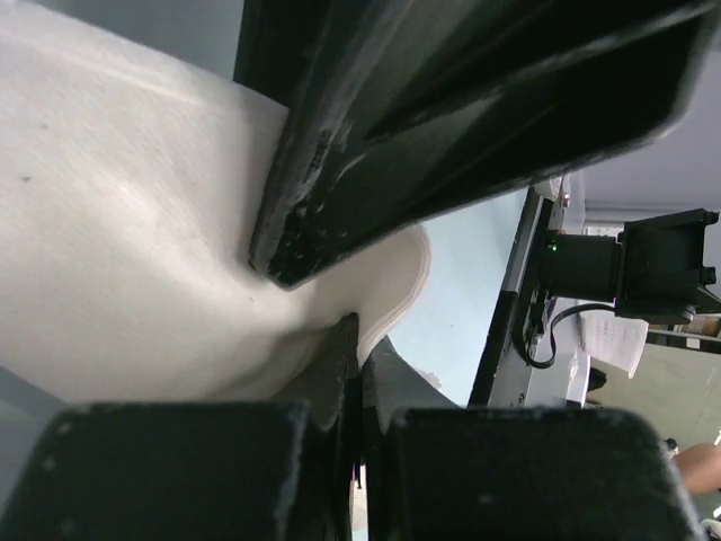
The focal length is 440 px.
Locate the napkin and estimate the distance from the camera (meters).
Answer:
(136,248), 0.079 meters

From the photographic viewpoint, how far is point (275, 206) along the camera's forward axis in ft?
0.25

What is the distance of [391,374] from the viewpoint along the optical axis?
9.4 cm

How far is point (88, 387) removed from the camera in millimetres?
83

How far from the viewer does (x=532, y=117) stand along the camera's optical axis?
0.07 meters

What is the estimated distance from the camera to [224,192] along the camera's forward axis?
8.3cm

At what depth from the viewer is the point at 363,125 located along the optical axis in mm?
64

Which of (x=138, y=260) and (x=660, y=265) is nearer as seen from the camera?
(x=138, y=260)

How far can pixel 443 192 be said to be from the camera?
0.267 feet

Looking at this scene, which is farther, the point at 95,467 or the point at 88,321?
the point at 88,321

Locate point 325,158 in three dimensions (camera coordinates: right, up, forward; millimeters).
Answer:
(-6, 17, 65)

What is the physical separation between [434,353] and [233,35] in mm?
178

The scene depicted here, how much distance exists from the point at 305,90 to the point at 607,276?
0.40 meters

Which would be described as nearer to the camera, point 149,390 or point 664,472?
point 664,472

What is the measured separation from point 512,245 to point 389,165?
309mm

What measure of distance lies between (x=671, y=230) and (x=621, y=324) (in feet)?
1.36

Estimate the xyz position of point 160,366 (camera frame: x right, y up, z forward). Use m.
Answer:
(-0.042, -0.019, 0.089)

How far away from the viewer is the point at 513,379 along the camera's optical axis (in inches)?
15.01
